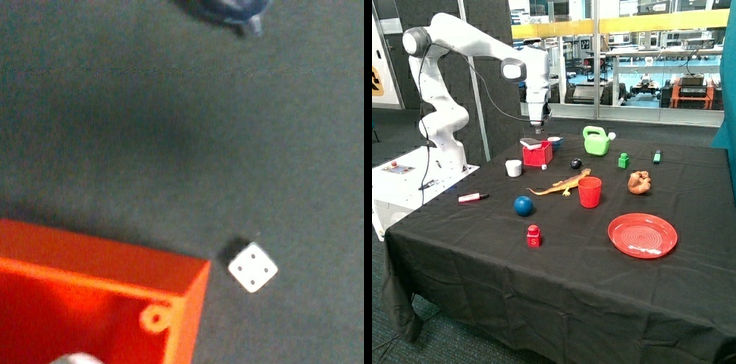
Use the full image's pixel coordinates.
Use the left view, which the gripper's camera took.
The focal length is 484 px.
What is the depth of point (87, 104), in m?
0.234
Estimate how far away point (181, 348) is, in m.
0.175
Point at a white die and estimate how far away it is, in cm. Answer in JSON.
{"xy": [253, 268], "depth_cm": 21.7}
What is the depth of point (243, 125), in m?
0.232
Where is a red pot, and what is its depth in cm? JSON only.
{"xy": [94, 311], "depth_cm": 23.3}
